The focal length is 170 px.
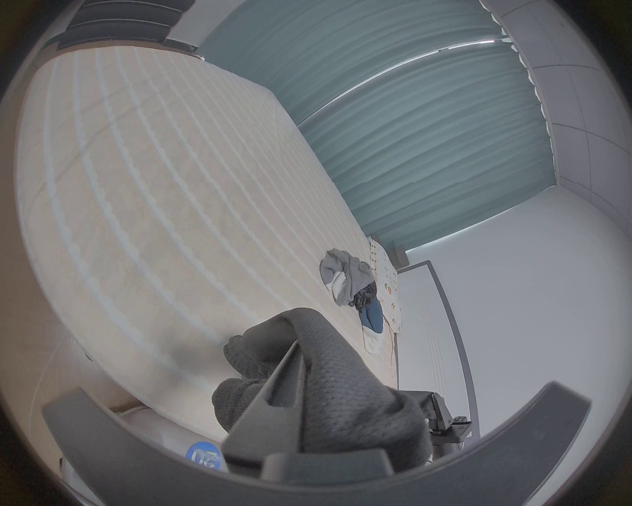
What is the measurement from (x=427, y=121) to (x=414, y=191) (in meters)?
0.65

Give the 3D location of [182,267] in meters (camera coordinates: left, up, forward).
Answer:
(0.219, -0.026, 0.239)

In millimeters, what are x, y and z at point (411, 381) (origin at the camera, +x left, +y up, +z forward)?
(-566, -754, 763)

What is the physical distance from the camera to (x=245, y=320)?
0.992 feet

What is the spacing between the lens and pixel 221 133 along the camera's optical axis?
1.345 feet

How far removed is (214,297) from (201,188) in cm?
23.2

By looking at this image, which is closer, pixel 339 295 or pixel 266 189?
pixel 266 189

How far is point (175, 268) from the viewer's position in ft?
0.75

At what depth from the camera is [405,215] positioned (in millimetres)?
1601

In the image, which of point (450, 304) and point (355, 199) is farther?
point (355, 199)

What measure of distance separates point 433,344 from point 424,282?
57.8 cm

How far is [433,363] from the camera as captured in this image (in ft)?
2.53

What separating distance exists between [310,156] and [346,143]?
1.766 feet

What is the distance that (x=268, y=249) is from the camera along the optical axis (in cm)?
42.8

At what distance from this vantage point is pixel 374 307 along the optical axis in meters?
0.74

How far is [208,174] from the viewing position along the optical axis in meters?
0.34

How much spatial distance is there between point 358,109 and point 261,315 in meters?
1.63

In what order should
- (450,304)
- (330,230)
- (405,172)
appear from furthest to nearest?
(405,172) > (450,304) > (330,230)

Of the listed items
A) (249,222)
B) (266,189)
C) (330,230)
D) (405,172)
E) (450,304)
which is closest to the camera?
(249,222)

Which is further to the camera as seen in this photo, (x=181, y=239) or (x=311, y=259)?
(x=311, y=259)

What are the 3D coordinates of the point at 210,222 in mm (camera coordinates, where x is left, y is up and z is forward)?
(212, 60, 312)

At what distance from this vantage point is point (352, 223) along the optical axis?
4.089 feet

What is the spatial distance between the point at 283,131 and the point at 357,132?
0.78 meters
